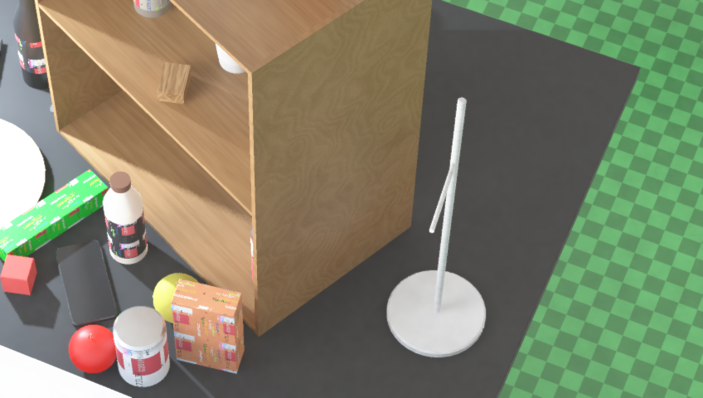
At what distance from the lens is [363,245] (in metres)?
2.781

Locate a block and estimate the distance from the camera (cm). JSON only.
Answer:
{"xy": [174, 83], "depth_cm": 258.1}

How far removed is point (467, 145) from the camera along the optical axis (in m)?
2.948

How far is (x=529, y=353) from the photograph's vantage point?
12.169 ft

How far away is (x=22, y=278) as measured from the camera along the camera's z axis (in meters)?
2.734

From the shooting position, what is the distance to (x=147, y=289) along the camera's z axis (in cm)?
277.6

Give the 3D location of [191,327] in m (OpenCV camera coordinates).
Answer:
(-0.226, 0.182, 2.623)

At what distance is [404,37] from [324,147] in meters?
0.183

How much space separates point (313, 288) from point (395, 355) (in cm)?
15.8

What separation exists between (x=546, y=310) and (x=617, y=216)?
28.5cm

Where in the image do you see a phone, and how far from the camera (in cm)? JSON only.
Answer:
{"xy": [86, 283], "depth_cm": 277.0}

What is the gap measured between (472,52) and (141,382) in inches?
31.93

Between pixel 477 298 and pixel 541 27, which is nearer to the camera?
pixel 477 298

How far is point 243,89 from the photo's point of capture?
2606 millimetres

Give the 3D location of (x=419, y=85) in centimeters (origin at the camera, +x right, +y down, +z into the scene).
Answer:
(9.4, -15.6, 256.5)

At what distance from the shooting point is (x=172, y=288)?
2699mm

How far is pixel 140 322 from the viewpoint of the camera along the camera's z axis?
8.578ft

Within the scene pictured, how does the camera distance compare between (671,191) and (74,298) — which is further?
(671,191)
